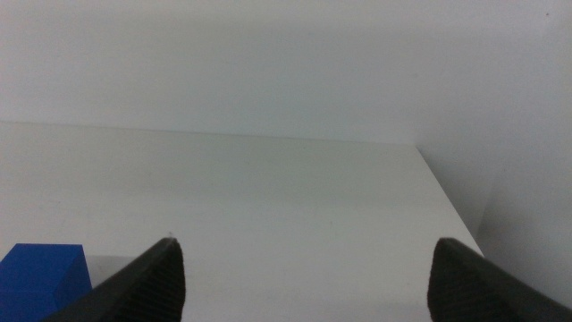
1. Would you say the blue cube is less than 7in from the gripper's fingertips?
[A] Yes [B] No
B
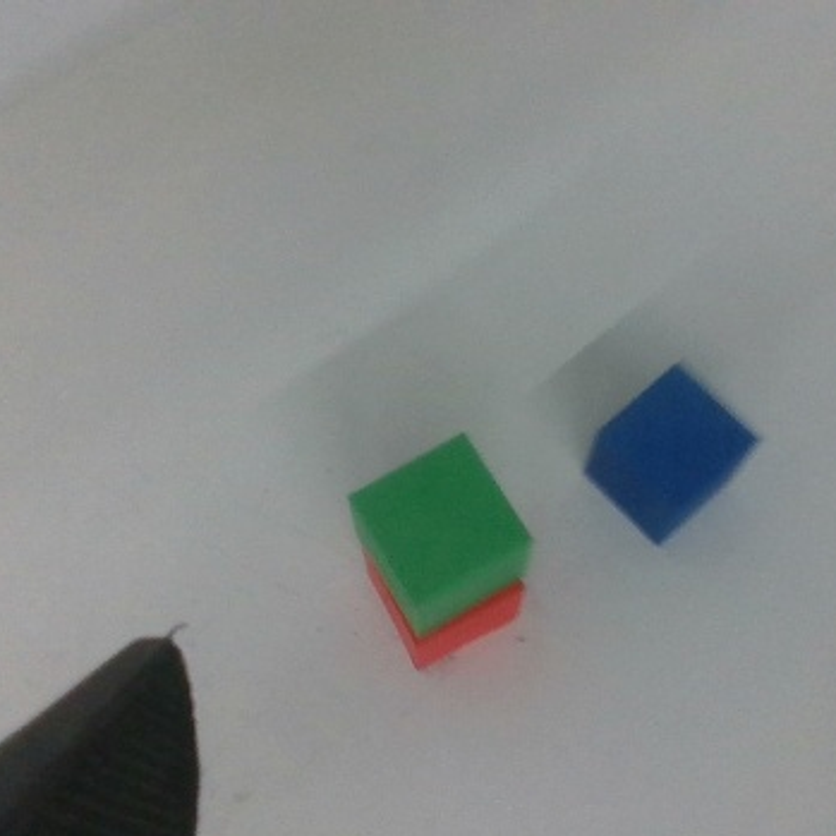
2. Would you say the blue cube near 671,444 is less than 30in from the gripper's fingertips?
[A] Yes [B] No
A
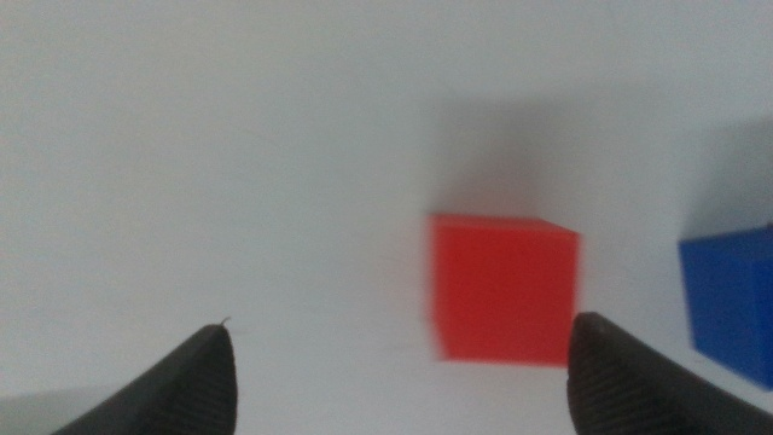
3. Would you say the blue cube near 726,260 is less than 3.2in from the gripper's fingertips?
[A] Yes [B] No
B
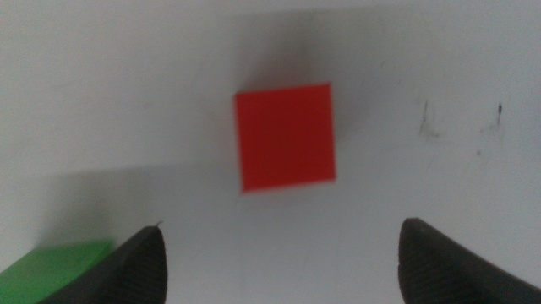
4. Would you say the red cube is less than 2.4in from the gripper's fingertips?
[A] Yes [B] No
B
